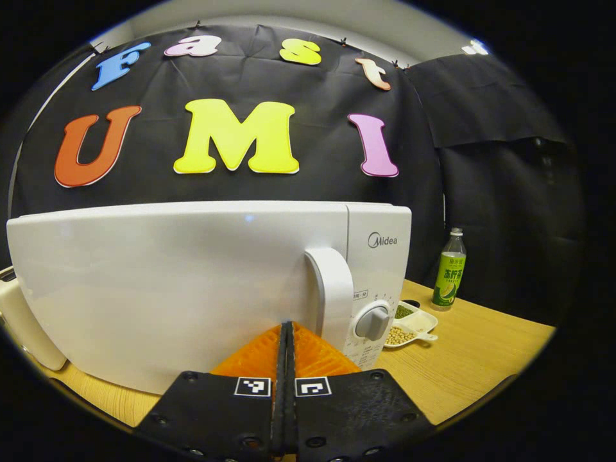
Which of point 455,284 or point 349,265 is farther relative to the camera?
point 455,284

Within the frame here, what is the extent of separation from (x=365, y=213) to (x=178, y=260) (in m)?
0.126

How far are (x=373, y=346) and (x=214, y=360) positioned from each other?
0.476 ft

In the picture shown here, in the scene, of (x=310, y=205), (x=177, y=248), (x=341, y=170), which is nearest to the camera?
(x=177, y=248)

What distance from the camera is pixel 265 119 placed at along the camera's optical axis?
1.646 ft

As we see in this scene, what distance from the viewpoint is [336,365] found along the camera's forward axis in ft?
0.272

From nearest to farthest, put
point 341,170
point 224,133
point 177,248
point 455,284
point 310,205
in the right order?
point 177,248
point 310,205
point 455,284
point 224,133
point 341,170

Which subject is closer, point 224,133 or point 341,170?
point 224,133

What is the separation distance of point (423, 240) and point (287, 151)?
24.68 inches

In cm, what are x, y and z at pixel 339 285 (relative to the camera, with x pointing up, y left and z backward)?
(-3.6, -1.9, -11.6)

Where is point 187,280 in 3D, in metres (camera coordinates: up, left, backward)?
(-0.033, 0.071, -0.103)

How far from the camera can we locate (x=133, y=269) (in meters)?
0.088

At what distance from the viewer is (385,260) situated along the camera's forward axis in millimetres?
152

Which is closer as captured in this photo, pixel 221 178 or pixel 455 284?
pixel 455 284

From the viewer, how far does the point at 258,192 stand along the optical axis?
502 mm

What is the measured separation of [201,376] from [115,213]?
111mm

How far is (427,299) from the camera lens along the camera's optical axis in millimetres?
422

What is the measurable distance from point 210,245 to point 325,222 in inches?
2.84

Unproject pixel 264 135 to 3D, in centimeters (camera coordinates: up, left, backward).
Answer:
(30.0, 11.3, -50.3)

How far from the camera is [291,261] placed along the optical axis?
0.415ft

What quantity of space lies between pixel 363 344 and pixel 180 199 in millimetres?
496

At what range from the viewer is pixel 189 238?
0.333 feet

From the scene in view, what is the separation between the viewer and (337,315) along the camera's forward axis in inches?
4.62
